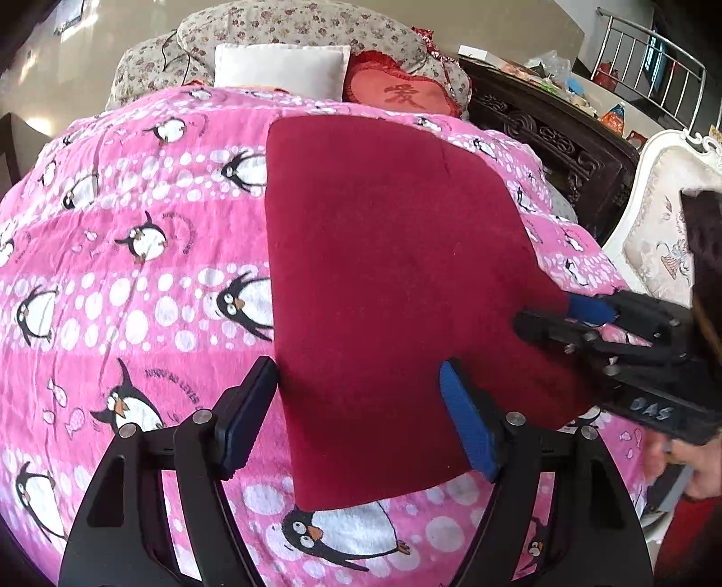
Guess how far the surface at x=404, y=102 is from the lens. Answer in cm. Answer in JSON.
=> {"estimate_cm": 68.8}
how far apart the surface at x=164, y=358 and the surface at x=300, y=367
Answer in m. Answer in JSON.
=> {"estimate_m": 0.085}
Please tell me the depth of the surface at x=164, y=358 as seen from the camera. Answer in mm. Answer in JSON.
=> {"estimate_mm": 126}
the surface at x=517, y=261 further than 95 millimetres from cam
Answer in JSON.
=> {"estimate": true}
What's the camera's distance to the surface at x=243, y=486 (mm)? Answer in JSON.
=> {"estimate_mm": 98}
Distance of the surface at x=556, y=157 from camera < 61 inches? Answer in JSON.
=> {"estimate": true}
